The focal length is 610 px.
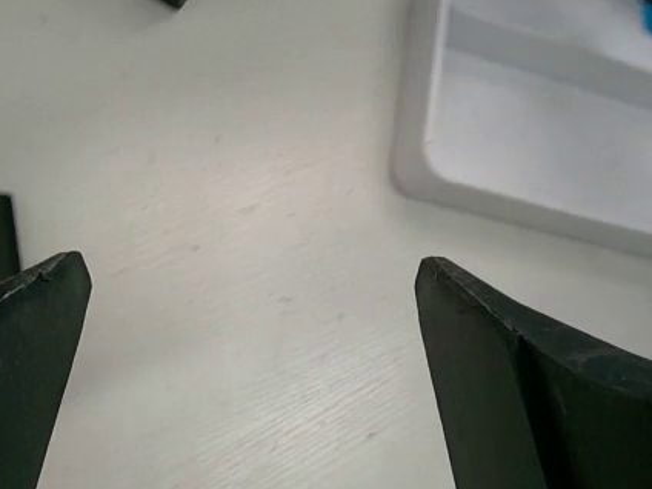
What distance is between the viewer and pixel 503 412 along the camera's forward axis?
0.099 metres

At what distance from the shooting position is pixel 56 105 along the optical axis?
12.05 inches

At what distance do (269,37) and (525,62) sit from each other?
170 millimetres

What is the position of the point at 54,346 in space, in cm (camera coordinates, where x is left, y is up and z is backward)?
(5.9, -2.2, -12.7)

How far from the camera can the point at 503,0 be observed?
0.410 metres

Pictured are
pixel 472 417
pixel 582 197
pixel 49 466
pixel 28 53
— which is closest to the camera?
pixel 472 417

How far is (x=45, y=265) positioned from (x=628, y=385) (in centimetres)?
11.1

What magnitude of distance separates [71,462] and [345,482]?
0.460 ft

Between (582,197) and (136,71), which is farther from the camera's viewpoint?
(582,197)

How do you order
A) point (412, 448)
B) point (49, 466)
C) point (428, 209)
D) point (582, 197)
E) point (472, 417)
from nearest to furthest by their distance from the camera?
point (472, 417) < point (49, 466) < point (412, 448) < point (428, 209) < point (582, 197)

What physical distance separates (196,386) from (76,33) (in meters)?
0.202

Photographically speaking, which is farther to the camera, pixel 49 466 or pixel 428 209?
pixel 428 209

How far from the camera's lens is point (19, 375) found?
110 millimetres

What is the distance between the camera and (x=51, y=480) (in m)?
0.282

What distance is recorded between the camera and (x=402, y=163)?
354 millimetres

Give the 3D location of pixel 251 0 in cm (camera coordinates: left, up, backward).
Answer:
(4.5, 14.7, -35.3)

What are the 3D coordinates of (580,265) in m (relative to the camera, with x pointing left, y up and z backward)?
(-0.162, -0.013, -0.402)

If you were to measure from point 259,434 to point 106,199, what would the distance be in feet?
0.480

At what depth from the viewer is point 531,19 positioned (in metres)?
0.415

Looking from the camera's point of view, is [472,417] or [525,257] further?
[525,257]

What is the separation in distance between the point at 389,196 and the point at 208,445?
0.564 feet

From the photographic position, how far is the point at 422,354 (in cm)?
35.5

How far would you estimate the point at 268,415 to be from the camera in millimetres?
321
